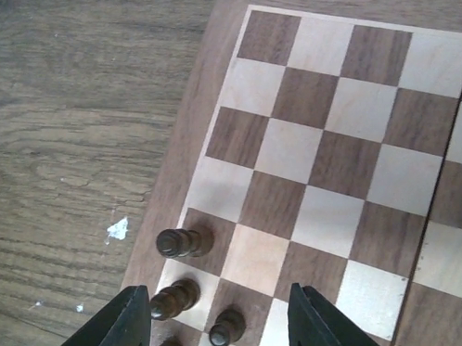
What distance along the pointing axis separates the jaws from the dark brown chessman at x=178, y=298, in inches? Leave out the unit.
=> 2.5
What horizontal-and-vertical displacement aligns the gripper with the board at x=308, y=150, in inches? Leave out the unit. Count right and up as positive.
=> 1.9, 0.1
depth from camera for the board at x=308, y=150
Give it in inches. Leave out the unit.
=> 7.6
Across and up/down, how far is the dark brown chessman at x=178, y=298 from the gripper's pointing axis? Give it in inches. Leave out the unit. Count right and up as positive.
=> -0.7, -2.2
